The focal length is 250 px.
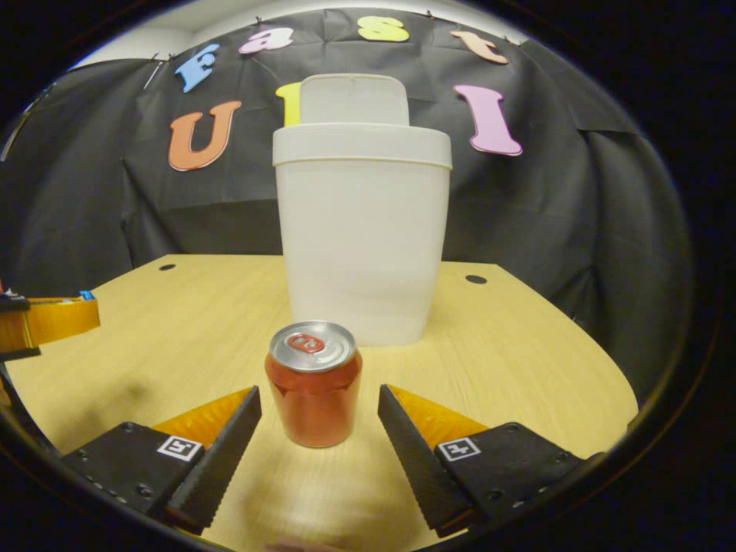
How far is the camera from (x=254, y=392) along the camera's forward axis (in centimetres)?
12.1

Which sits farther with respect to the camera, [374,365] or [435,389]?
[374,365]

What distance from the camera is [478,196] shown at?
593mm

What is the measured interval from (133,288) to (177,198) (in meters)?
0.397

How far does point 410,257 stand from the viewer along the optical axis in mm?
262

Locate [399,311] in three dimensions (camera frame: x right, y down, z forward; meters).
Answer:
(0.038, 0.048, 0.290)

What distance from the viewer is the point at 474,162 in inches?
21.65

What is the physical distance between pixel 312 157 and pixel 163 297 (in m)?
0.454

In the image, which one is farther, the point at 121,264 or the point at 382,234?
the point at 121,264

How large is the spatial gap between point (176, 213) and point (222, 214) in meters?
0.201

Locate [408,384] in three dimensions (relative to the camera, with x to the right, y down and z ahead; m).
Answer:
(0.048, 0.131, 0.240)

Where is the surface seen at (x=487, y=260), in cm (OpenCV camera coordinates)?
(36.3, -5.5, 67.6)

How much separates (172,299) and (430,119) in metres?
0.810

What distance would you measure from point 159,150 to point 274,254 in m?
0.676

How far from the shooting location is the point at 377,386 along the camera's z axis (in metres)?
0.237

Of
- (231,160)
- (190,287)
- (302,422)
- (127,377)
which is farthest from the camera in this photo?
(231,160)

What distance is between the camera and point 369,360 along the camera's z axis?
0.280 metres

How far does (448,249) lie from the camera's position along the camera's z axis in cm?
67.2

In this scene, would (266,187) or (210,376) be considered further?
(266,187)

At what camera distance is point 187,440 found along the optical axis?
5.4cm

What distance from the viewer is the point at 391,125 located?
20.0 cm

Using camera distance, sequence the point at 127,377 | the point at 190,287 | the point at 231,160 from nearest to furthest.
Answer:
the point at 127,377
the point at 190,287
the point at 231,160

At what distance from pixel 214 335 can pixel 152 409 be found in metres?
0.163
